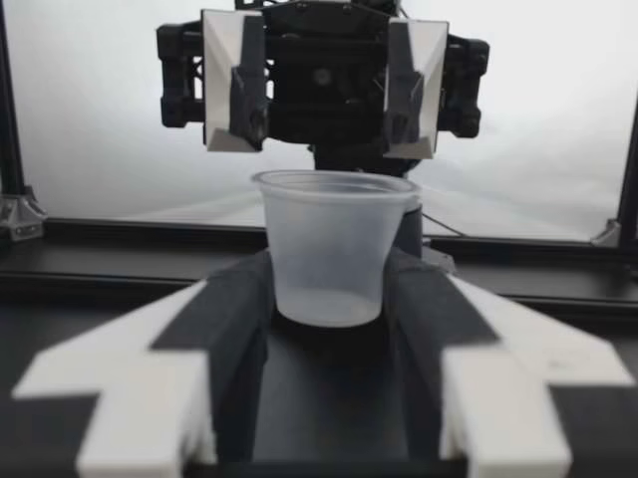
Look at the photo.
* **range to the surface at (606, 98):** 0.800 metres
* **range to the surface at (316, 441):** 0.411 metres
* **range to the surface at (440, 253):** 0.702 metres
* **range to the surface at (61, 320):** 0.568 metres
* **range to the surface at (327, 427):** 0.421 metres
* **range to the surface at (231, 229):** 0.779 metres
